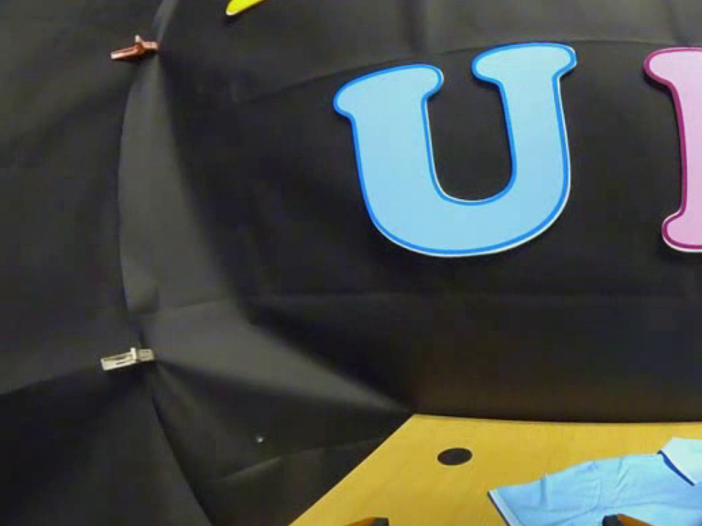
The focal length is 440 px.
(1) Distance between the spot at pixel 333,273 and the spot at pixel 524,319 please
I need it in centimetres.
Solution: 29.6
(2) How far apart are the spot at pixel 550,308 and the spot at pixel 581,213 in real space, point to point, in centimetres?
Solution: 15.5
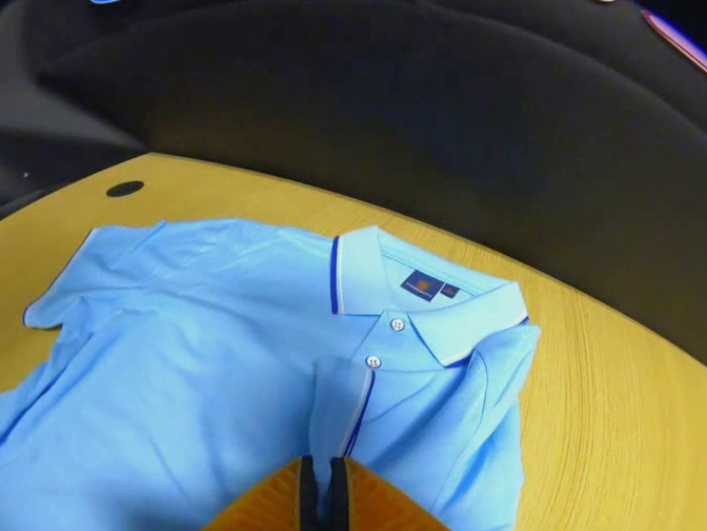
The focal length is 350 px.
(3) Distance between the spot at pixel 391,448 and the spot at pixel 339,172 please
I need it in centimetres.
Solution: 30.3
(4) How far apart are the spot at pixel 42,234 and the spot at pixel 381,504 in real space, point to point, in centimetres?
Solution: 41.0
